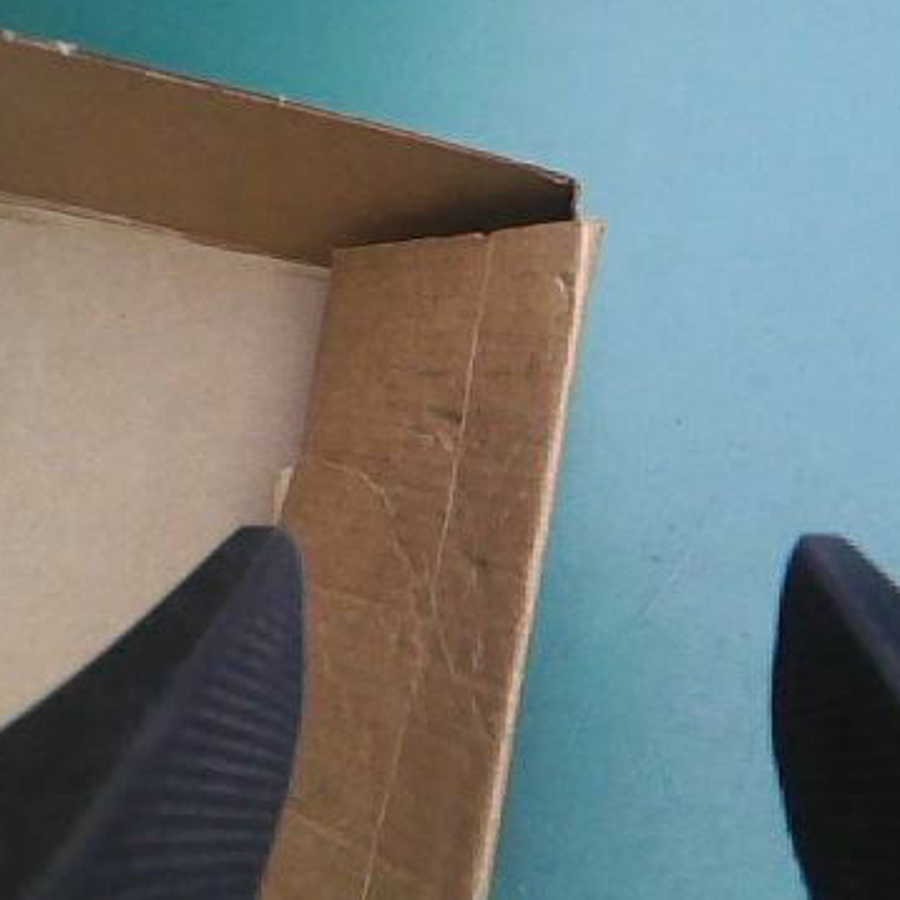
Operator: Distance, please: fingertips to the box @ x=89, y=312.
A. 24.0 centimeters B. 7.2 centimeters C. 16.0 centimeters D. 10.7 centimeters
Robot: A
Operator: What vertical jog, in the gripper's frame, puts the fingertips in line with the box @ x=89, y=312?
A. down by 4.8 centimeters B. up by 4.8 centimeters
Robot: A
